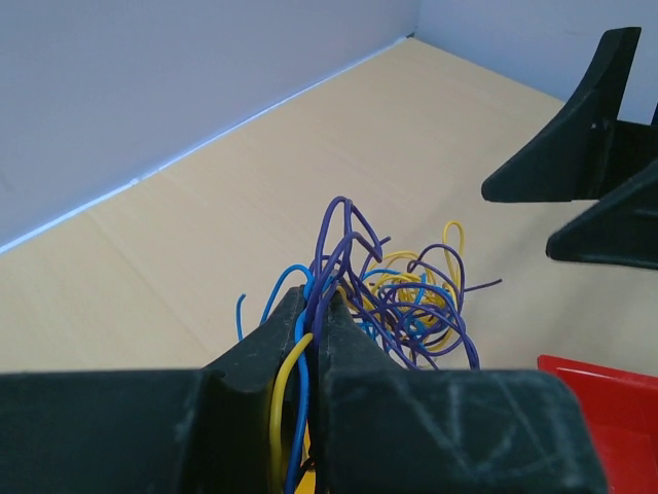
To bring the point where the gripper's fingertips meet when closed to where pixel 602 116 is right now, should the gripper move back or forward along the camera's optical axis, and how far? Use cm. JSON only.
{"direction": "forward", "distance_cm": 8.9}

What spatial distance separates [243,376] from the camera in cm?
7.1

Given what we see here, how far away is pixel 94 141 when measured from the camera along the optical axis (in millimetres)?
422

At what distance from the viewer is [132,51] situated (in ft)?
1.31

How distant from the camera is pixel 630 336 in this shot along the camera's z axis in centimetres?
36.0

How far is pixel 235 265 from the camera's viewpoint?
0.40 metres

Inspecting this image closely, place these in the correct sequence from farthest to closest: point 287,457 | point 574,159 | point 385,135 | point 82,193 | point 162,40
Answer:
1. point 385,135
2. point 82,193
3. point 162,40
4. point 574,159
5. point 287,457

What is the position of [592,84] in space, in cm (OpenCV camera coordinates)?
(15.2, -9.7, 23.1)

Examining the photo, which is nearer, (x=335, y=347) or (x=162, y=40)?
(x=335, y=347)

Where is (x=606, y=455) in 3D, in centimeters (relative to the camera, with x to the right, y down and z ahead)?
(20.3, 15.0, 29.5)

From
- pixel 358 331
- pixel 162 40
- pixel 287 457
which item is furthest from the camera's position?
pixel 162 40

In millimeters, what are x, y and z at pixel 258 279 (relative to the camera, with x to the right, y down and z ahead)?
(-72, 26, 393)

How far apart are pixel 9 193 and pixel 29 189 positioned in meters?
0.02

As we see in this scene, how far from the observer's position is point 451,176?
0.49 meters

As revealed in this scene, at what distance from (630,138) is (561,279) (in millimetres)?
199

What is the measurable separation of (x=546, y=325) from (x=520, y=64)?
1.531 ft

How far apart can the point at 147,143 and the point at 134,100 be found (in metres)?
0.05

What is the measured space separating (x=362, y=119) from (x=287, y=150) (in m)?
0.12

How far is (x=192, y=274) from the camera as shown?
15.59 inches

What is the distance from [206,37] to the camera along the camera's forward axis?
446mm

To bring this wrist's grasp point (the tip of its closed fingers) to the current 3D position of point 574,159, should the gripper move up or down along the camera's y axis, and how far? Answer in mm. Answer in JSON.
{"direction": "up", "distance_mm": 74}

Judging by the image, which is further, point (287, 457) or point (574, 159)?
point (574, 159)

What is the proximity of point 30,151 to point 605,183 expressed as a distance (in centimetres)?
48.4

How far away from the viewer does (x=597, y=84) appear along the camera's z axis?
230mm

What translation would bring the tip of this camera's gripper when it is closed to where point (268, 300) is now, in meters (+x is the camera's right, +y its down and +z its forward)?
(-0.053, 0.028, 0.228)

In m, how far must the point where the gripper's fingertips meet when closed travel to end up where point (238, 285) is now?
0.25
